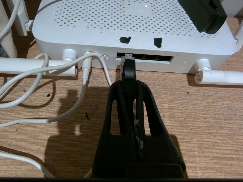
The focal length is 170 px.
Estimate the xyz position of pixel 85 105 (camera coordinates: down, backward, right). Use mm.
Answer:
(13, -153, -33)

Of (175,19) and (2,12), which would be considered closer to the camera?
(2,12)

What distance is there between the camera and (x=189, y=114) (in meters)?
0.162

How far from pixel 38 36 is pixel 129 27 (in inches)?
3.25

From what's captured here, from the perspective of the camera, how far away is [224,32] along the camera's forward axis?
0.173m

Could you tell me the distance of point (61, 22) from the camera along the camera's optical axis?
5.98 inches

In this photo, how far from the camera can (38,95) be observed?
0.152 meters

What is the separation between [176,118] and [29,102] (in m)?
0.138

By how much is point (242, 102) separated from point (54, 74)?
7.45 inches

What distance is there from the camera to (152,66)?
17.2cm

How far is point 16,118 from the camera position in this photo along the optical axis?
0.453ft

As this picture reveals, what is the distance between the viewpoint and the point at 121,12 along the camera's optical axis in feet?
0.553

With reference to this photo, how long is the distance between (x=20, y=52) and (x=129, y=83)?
0.437 feet

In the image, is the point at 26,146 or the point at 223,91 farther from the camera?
the point at 223,91

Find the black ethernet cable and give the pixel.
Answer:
(128, 69)

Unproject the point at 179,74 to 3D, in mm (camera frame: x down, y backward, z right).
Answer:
(-19, -185, 64)

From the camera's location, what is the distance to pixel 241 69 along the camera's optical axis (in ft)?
0.660
